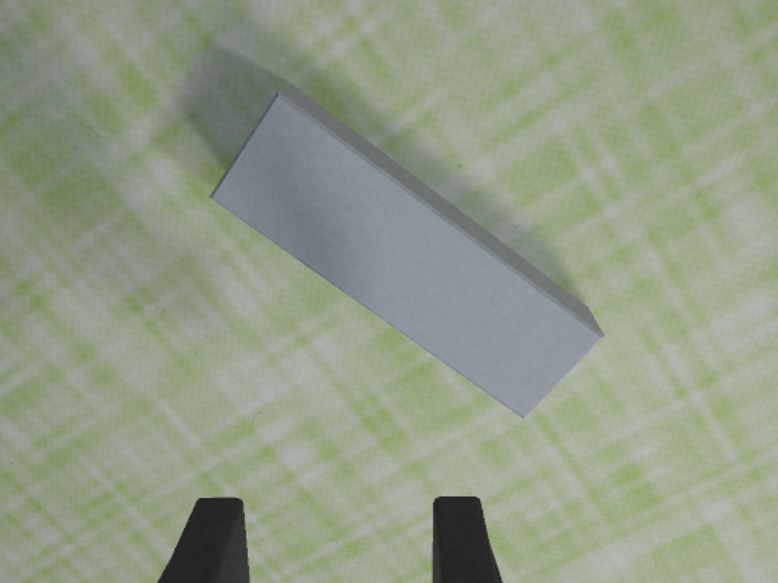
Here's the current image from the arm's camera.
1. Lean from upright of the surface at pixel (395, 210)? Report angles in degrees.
90°.
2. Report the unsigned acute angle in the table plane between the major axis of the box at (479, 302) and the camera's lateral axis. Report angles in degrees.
36°.
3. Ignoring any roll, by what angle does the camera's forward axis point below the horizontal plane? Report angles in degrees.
69°.
